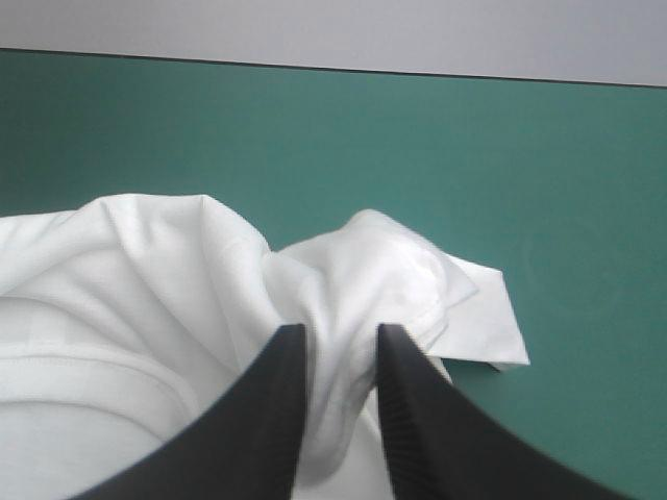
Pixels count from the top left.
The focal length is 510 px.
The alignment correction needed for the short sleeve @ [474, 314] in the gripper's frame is 7.4cm to the right and 6.8cm down.
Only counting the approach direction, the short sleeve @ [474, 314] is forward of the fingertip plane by 13.8cm.
